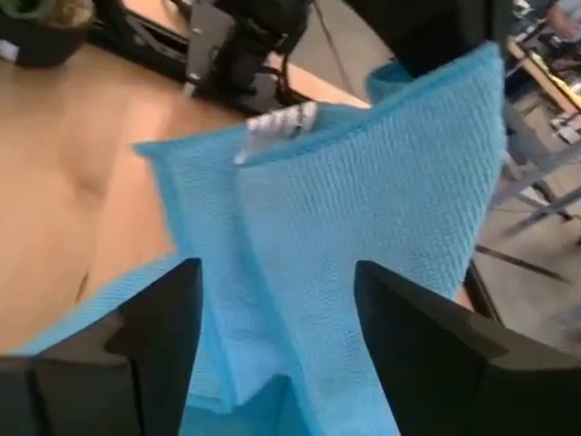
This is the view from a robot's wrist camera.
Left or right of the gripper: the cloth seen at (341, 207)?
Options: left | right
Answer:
right
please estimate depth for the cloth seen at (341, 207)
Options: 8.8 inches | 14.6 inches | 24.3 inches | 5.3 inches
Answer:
5.3 inches
